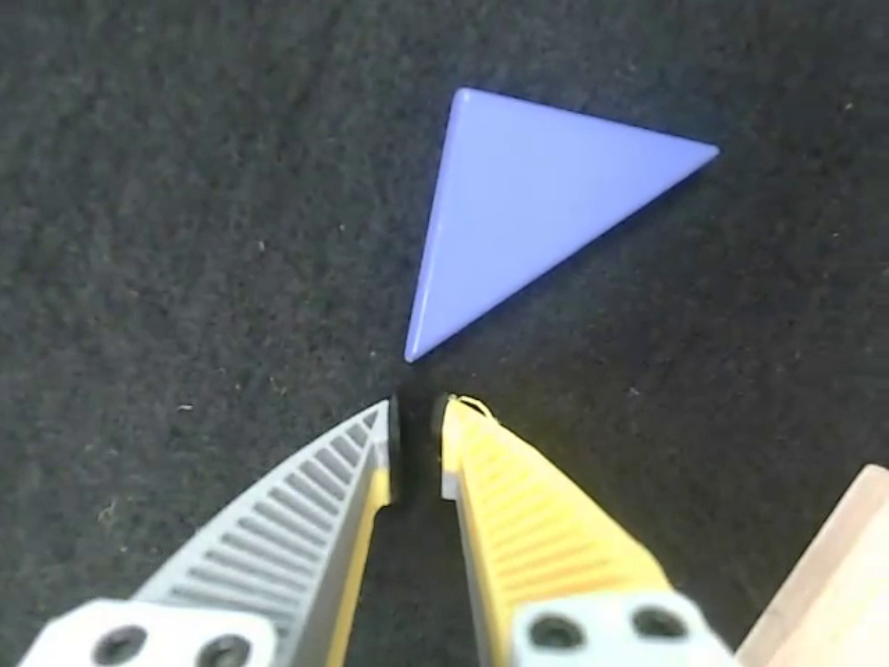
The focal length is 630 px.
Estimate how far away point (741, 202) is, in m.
0.12
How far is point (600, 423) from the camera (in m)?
0.13
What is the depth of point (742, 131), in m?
0.12
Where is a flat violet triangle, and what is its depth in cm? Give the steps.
Location: (535, 210)
Edges: (454, 95), (564, 259)
Size in pixels = √((564 - 454)² + (259 - 95)²) = 197 px
True size ≈ 3.5 cm
Depth = focal length × true size / size in pixels = 630 × 3.5 / 197 = 11.2 cm
